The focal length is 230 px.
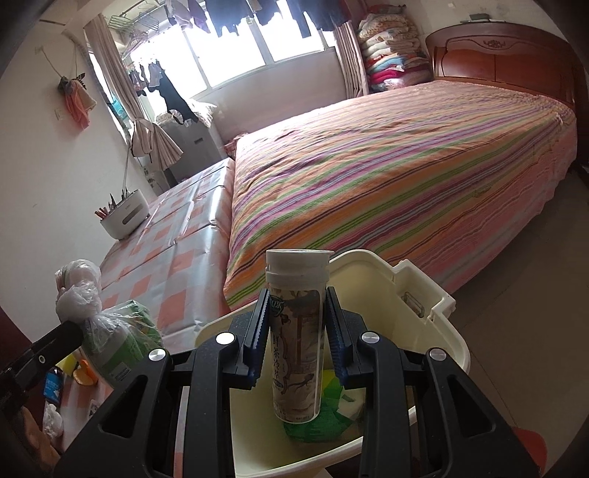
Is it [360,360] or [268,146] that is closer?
[360,360]

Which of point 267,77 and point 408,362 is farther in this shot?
point 267,77

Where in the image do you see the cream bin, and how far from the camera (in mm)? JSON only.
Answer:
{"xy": [434, 305], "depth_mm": 154}

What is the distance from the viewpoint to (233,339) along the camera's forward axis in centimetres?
7.6

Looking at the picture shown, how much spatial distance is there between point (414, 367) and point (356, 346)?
0.078 ft

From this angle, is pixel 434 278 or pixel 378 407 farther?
pixel 434 278

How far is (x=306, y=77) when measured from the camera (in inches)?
87.75

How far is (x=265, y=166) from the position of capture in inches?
23.23

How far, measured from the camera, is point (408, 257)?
36.1cm

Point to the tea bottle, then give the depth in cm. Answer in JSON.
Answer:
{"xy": [296, 331], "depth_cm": 9.9}

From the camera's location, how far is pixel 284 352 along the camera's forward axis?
0.327ft

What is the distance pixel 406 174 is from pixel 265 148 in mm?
604

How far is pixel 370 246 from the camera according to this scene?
33.5cm

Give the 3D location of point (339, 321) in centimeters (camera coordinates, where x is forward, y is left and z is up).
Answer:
(8.8, -1.8, -3.3)

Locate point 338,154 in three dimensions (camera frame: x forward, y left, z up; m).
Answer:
(0.450, -0.090, 0.182)

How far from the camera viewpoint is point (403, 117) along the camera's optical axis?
589 millimetres

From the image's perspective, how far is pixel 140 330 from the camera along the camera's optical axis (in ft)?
0.397

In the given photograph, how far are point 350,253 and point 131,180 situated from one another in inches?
66.23

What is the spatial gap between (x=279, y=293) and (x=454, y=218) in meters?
0.411
